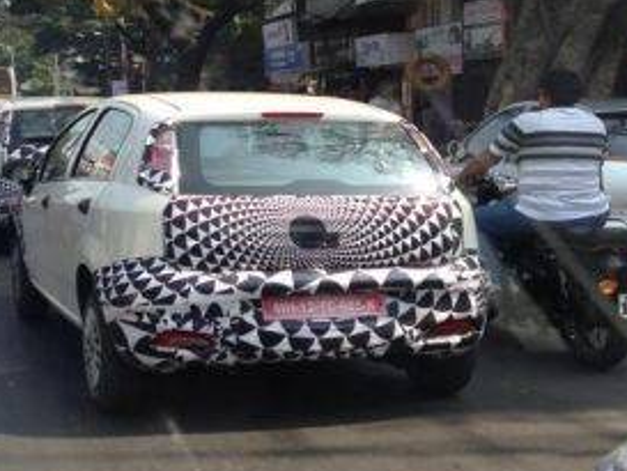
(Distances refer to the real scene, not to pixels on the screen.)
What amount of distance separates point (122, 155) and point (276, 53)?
36.7 meters

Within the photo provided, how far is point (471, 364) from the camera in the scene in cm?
715

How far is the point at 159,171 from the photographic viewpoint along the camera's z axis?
21.7 feet

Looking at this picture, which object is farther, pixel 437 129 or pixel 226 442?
pixel 437 129

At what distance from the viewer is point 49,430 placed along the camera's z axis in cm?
658

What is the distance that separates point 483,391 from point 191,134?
2069 millimetres

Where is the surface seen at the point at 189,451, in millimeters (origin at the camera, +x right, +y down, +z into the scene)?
(-544, 947, 6266)

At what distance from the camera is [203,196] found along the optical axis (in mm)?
6485

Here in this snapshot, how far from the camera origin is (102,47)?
7006 centimetres

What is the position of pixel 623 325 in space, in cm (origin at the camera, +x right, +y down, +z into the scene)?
(168, 49, 781)

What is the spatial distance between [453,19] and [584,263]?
2783cm

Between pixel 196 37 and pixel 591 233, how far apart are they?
22.2 metres

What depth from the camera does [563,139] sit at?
806 centimetres

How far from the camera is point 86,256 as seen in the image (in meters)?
7.05

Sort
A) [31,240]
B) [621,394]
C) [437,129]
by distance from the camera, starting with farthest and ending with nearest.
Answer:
[437,129]
[31,240]
[621,394]

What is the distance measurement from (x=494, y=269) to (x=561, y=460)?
8.47 ft

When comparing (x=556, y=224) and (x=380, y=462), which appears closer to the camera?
(x=380, y=462)

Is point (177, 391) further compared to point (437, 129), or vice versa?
point (437, 129)

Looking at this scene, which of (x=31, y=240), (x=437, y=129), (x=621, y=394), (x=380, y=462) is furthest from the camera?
(x=437, y=129)

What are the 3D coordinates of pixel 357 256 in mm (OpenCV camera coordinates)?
(197, 94, 6489)

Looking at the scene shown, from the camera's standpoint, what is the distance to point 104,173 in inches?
289

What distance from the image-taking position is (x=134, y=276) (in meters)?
6.42

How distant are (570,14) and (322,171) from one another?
9.04m
